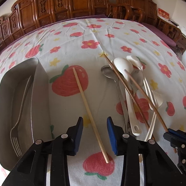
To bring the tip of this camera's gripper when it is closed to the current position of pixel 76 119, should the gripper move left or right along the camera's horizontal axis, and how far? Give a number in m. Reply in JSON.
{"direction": "left", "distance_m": 0.030}

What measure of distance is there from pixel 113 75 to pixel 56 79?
117 millimetres

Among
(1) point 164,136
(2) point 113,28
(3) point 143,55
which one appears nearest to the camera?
(1) point 164,136

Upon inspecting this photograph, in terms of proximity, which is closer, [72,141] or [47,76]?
[72,141]

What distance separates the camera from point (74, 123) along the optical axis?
0.443ft

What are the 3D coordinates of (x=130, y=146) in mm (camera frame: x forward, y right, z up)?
(58, 31, -44)

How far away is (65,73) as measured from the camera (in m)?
0.18

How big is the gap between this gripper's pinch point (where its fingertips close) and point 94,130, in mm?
17

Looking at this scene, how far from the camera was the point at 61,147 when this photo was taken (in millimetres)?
59

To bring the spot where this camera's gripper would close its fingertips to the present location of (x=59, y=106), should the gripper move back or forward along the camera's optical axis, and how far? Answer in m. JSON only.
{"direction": "forward", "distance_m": 0.020}

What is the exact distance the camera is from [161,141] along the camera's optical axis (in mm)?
110

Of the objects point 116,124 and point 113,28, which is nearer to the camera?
point 116,124

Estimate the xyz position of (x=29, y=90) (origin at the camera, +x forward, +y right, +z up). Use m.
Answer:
(0.164, -0.146, 0.009)

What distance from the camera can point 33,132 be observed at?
7.7cm

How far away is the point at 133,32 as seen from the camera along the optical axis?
305 mm

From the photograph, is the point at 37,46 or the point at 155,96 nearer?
the point at 155,96

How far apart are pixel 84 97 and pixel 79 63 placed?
0.09m

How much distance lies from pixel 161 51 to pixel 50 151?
17.21 inches

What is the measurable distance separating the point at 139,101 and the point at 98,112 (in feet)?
0.27

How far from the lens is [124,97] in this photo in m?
0.15

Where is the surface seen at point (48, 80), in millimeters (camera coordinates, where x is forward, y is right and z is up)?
(176, -97, 28)

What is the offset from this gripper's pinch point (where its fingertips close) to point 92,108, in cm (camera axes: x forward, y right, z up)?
(1.8, -0.4, 1.5)

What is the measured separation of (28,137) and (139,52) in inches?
13.96

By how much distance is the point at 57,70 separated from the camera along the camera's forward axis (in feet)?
0.62

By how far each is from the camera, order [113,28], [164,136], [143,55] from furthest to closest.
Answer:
[113,28], [143,55], [164,136]

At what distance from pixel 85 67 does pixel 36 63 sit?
0.356 feet

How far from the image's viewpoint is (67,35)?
0.28 metres
